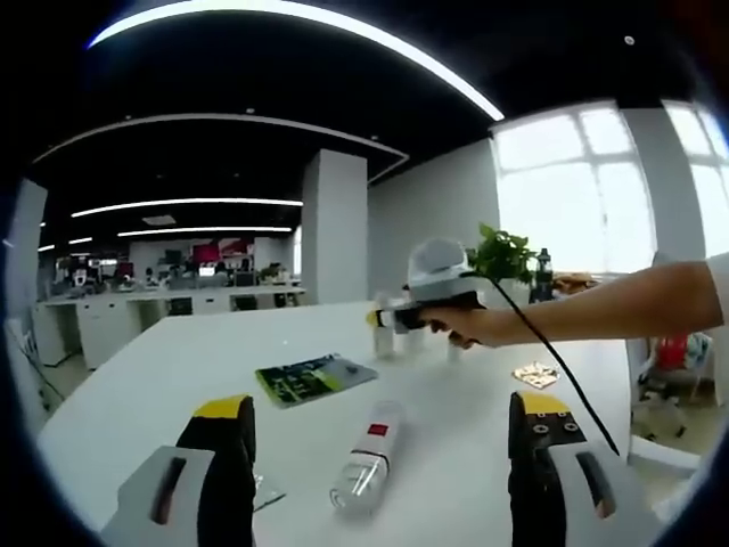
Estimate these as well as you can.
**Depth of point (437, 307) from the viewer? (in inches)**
Roughly 12.0 in

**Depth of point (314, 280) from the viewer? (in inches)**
Roughly 111.1 in

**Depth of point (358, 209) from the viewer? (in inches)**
Roughly 118.7 in

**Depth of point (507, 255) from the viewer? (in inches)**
Roughly 35.5 in

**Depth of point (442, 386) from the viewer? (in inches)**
Roughly 11.7 in

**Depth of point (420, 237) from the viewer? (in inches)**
Roughly 126.0 in

